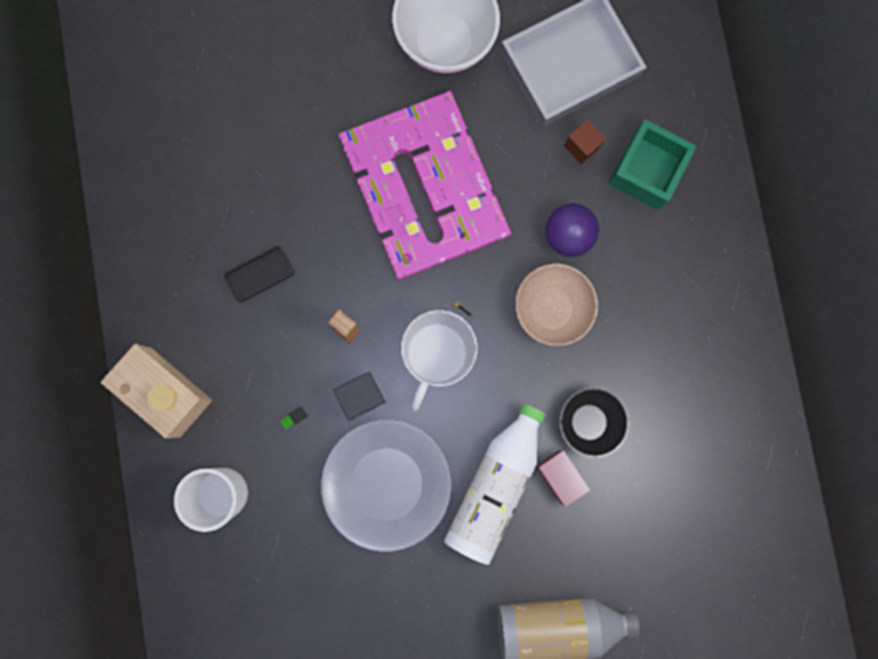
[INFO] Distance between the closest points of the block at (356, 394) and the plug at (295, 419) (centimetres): 4
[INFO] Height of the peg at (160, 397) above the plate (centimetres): 2
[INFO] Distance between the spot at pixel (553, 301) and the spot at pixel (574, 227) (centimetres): 10
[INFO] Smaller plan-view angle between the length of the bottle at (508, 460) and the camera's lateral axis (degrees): 64
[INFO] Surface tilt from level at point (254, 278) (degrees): 0
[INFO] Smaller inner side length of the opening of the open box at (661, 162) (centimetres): 6
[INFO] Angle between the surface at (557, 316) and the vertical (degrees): 90
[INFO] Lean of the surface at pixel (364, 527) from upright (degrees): 61
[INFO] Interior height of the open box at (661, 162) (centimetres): 4
